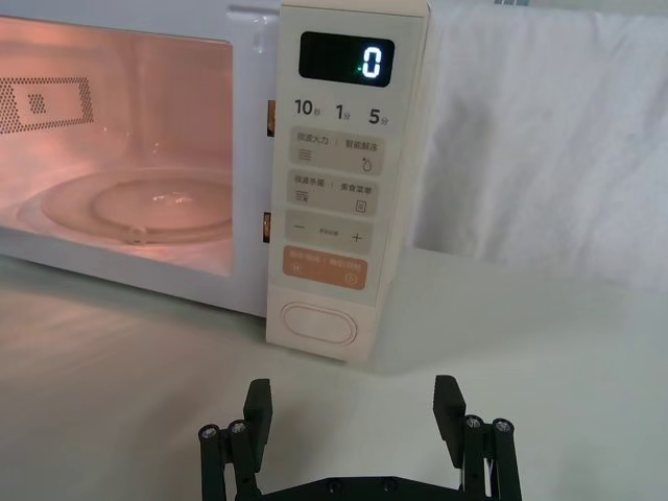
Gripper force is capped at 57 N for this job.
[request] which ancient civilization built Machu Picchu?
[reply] The Inca built Machu Picchu.
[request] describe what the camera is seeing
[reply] A gripper's two black fingers face a white microwave with its lit interior and control panel in view, sitting on a pale surface with white fabric behind it.
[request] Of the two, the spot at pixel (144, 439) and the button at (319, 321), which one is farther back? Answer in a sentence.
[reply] That would be the button at (319, 321).
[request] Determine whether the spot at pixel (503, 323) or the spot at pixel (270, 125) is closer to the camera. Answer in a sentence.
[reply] Pretty sure it's the spot at pixel (270, 125).
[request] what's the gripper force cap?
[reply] 57 N
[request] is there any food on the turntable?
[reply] No, the turntable is empty.
